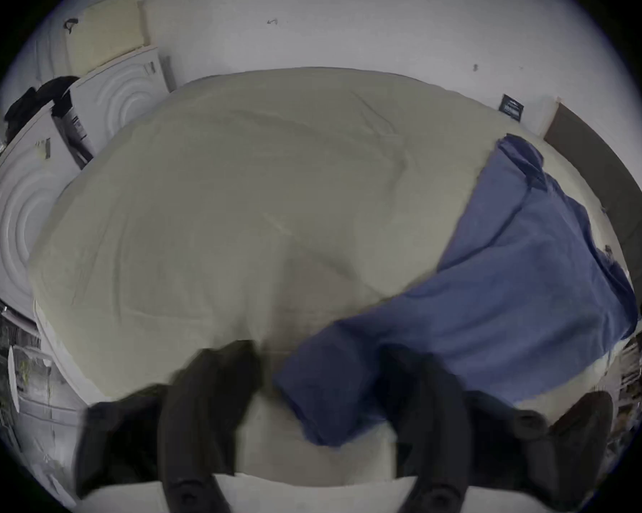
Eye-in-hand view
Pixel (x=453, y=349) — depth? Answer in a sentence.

Pixel (x=453, y=349) has a depth from the camera of 141 mm.

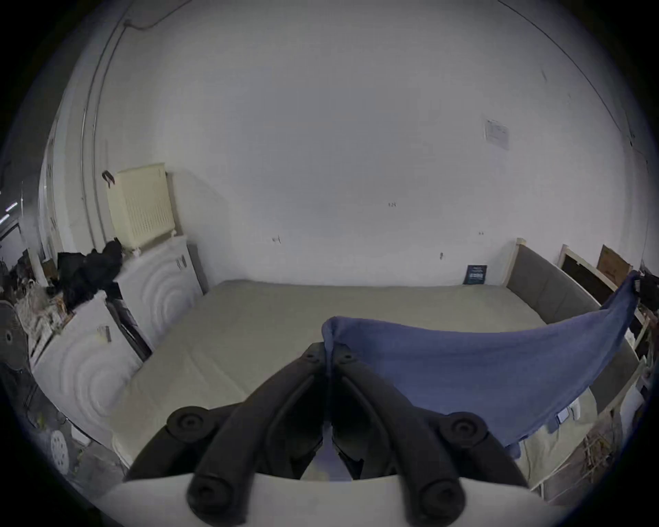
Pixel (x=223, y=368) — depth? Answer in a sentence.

Pixel (x=223, y=368) has a depth from the camera of 589 mm.

